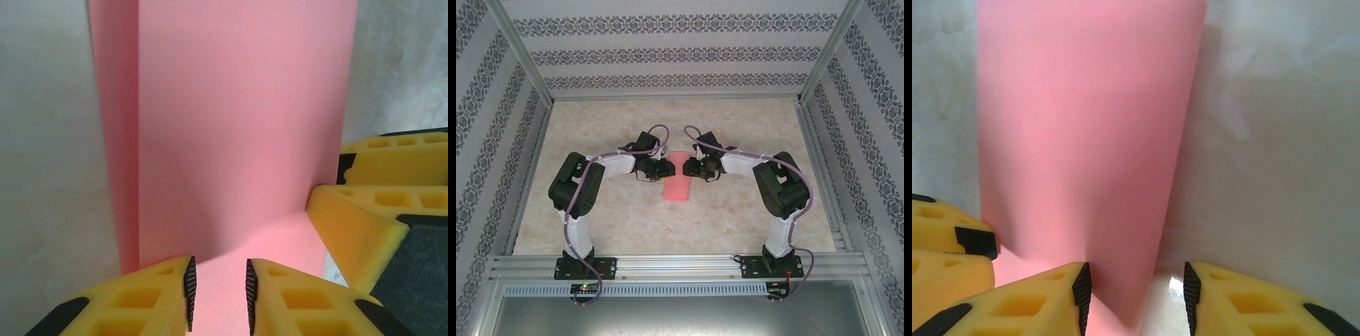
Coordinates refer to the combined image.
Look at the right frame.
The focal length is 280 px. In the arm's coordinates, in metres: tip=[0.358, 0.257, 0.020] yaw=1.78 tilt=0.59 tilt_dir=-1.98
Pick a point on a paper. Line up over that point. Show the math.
Paper: at (1080, 126)
Spot straight below the gripper: (1146, 266)
Gap right in the image ≈ -0.024 m
Gap up in the image ≈ 0.050 m
Image right, in the arm's axes = (cos(yaw), sin(yaw)) = (cos(1.78), sin(1.78)) = (-0.208, 0.978)
Image up, in the arm's axes = (-sin(yaw), cos(yaw)) = (-0.978, -0.208)
Move = gap right × image right + gap up × image up = -0.024 × (-0.208, 0.978) + 0.050 × (-0.978, -0.208) = (-0.044, -0.034) m
New position = tip + move = (0.358, 0.257) + (-0.044, -0.034) = (0.314, 0.223) m
Distance to move = √((-0.044)² + (-0.034)²) = 0.056 m
Already lined up (within 0.02 m)? 0.056 ≥ 0.02, so no
